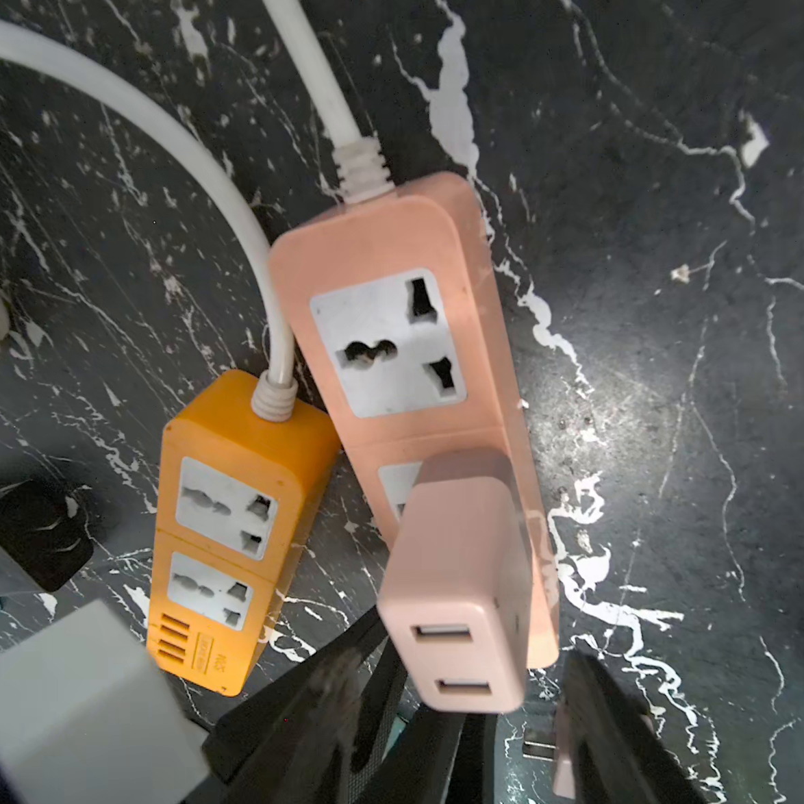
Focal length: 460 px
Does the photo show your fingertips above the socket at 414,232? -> No.
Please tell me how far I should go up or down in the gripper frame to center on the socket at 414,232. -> The up/down offset of the socket at 414,232 from the tool axis, in gripper coordinates, is 3 in up.
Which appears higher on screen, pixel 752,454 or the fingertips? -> Pixel 752,454 is higher in the picture.
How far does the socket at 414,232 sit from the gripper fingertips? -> Right now, the socket at 414,232 is 3 in from the gripper tips.
